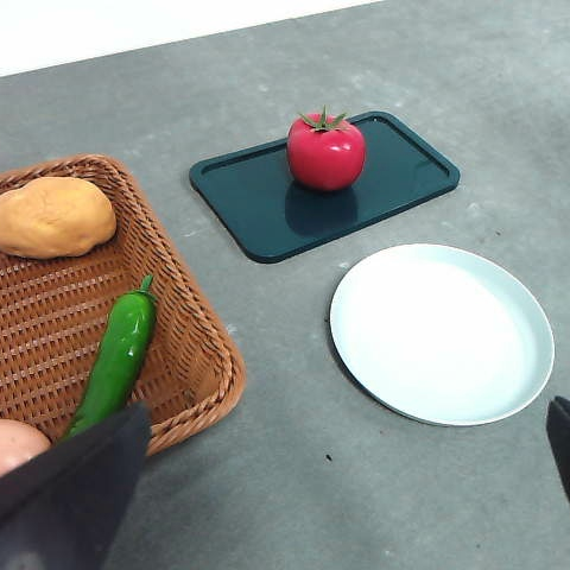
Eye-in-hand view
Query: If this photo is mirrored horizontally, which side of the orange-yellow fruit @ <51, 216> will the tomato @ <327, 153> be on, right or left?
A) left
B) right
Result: A) left
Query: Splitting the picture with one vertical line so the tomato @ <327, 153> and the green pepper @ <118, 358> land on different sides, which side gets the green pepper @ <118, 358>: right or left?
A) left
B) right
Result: A) left
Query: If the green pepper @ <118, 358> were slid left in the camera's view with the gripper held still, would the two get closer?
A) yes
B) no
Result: B) no
